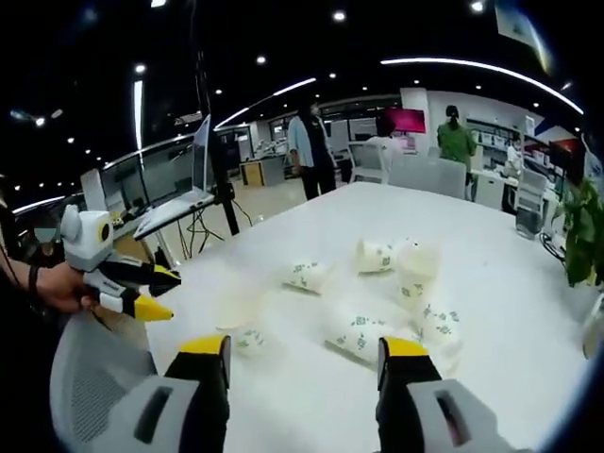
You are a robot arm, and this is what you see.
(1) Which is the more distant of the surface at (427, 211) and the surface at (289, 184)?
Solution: the surface at (289, 184)
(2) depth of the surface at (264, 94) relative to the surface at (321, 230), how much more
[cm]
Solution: 330 centimetres
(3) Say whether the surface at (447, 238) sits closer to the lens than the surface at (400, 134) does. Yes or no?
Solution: yes
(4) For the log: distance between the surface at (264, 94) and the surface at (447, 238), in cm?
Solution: 520 centimetres
